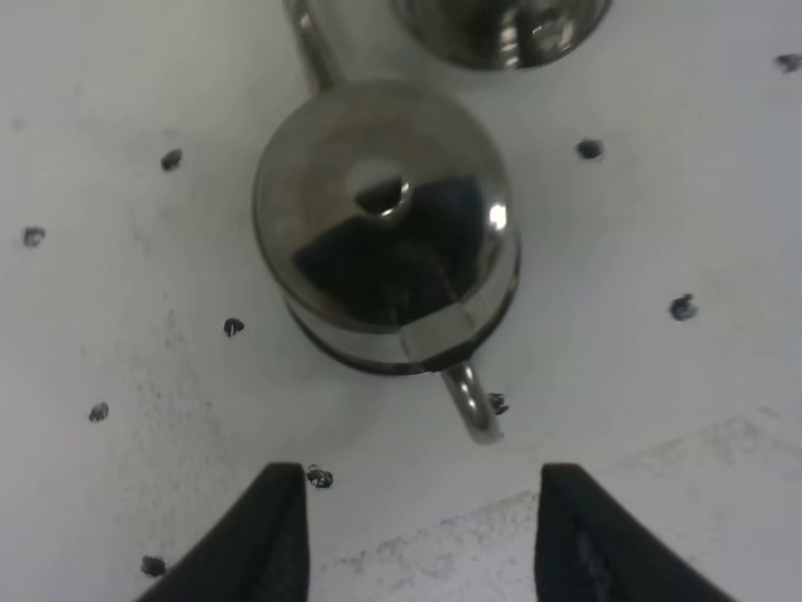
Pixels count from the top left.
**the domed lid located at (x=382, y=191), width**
Around 7.4 cm across.

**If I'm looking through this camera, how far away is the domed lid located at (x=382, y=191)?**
Roughly 21.1 cm from the viewpoint.

